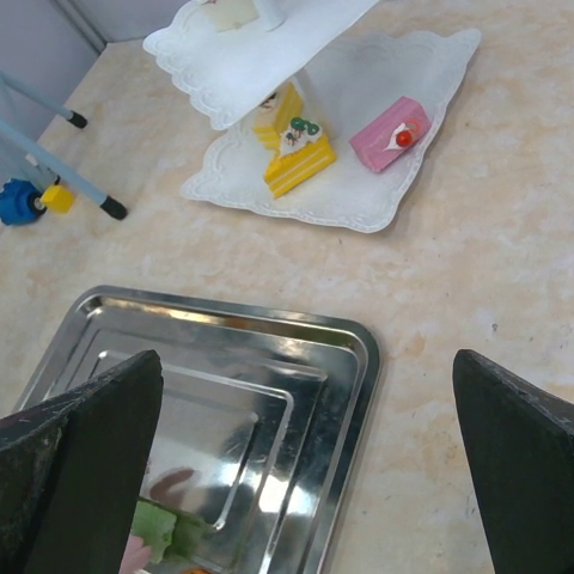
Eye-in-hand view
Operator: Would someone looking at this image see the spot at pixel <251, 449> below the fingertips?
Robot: yes
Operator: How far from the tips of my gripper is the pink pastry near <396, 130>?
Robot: 0.346 m
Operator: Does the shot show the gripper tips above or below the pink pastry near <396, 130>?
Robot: below
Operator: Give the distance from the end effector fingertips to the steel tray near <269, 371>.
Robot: 0.273 m
